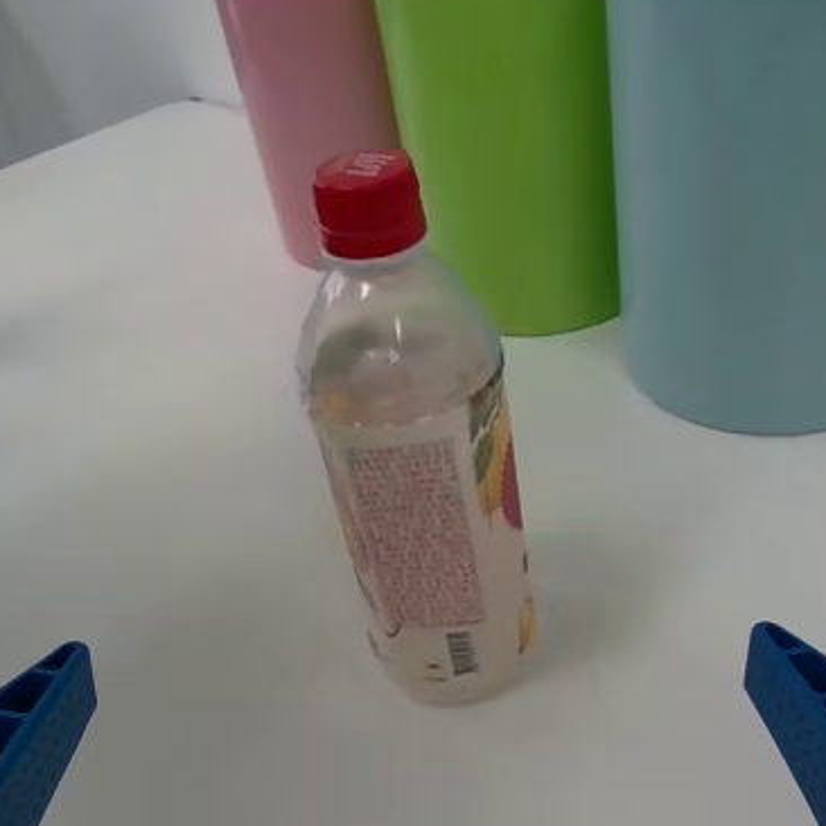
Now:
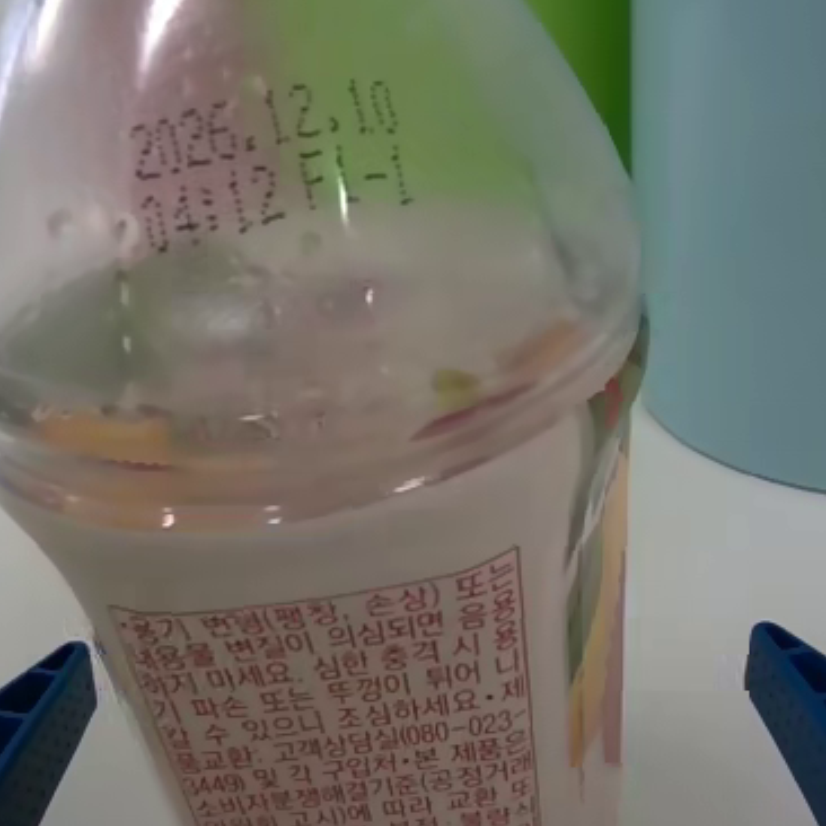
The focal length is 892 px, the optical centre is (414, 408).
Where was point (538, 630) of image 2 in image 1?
[461, 461]
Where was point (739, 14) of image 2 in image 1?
[649, 164]
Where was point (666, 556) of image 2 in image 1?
[612, 461]
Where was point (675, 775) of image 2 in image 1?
[585, 565]
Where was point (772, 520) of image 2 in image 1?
[680, 443]
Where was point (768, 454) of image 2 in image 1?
[684, 404]
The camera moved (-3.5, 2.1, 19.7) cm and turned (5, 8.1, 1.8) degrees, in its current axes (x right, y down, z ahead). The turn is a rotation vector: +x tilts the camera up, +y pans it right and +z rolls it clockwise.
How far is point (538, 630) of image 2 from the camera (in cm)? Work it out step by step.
Match in image 1: (461, 461)
Lens distortion: small
With the camera's turn undone = (461, 461) rotated by (-5, -8.1, -1.8) degrees = (337, 541)
Disparity in x = 337 − 538 = -201 px
Pixels from centre = 337 − 414 = -77 px
Depth = (focal length × move right − pixels from centre × move ahead) ÷ disparity = (892 × (-3.5) − (-77) × 19.7) ÷ (-201) = (-3122 − (-1516.9)) ÷ (-201) = -1605.1 ÷ (-201) = 8.0 cm
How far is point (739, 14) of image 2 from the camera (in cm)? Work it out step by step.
Match in image 1: (649, 164)
Lens distortion: small
With the camera's turn undone = (649, 164) rotated by (-5, -8.1, -1.8) degrees = (509, 246)
Disparity in y = 246 − 14 = 232 px
Pixels from centre = 246 − 408 = -162 px
Depth = (focal length × move down − pixels from centre × move ahead) ÷ disparity = (892 × 2.1 − (-162) × 19.7) ÷ 232 = (1873.2 − (-3191.4)) ÷ 232 = 5064.6 ÷ 232 = 21.8 cm
